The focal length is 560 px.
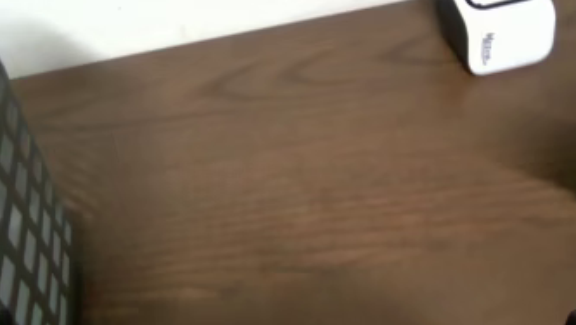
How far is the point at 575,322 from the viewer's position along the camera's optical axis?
91 millimetres

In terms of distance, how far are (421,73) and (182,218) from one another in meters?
0.282

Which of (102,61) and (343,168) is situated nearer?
(343,168)

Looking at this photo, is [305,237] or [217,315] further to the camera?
[305,237]

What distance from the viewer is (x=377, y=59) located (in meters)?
0.600

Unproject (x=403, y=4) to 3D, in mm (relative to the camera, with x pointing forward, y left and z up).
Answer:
(665, -138, 189)

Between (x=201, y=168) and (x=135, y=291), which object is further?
(x=201, y=168)

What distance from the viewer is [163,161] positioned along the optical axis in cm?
53.5

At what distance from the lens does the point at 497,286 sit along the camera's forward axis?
403 millimetres

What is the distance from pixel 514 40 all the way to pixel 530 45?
0.062 feet

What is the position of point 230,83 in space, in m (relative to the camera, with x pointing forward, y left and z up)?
(0.604, 0.062, 0.085)

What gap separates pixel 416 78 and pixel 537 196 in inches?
6.95

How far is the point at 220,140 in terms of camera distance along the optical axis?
0.544 meters

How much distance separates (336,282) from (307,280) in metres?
0.022

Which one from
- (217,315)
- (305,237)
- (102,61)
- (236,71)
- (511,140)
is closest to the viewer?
(217,315)

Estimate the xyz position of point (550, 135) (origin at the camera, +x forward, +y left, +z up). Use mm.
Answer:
(494, -230, 24)

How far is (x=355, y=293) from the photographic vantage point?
413 mm

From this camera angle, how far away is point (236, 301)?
1.383 ft

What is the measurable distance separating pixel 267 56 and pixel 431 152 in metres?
0.228

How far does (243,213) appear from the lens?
47.8cm

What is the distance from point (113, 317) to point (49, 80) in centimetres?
34.8

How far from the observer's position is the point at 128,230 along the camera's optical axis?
48.1 cm

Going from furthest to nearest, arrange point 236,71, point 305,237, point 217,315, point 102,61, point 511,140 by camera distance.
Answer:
1. point 102,61
2. point 236,71
3. point 511,140
4. point 305,237
5. point 217,315
